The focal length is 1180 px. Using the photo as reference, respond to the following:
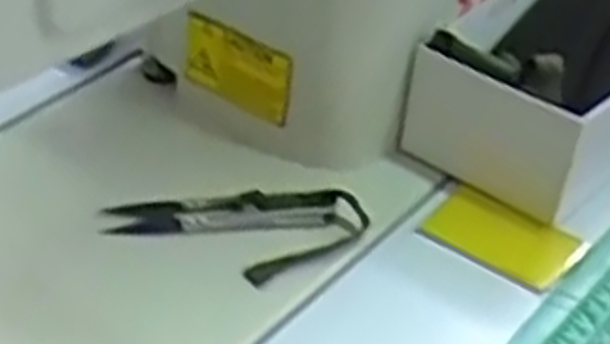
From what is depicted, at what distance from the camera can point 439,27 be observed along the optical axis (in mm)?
541

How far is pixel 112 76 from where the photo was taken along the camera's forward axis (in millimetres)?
601

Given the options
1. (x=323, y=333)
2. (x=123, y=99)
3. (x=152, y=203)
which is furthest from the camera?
(x=123, y=99)

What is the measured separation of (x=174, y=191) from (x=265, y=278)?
0.07 m

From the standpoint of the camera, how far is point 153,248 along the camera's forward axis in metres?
0.49

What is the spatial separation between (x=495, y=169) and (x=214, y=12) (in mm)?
200

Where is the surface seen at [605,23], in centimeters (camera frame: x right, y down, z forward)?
(18.1, -8.9, 73.0)

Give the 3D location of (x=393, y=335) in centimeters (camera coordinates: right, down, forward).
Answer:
(3.5, 6.5, 46.5)

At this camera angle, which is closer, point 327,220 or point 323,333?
point 323,333

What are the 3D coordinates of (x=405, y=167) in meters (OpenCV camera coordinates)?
(0.048, -0.002, 0.567)

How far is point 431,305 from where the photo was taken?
19.00 inches

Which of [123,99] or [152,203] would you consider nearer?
[152,203]

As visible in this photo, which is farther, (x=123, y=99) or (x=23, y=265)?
(x=123, y=99)

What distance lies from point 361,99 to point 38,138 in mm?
154

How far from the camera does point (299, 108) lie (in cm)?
54.9

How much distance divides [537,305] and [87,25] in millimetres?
238

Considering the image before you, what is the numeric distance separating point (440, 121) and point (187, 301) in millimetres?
212

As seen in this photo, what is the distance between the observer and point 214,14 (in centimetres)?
54.6

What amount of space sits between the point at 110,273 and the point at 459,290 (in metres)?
0.15

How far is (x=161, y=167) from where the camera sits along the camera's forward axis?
55.1cm

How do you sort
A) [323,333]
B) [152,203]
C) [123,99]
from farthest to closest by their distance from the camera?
[123,99]
[152,203]
[323,333]

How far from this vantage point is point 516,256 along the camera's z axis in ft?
1.74

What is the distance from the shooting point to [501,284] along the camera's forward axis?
0.51 m
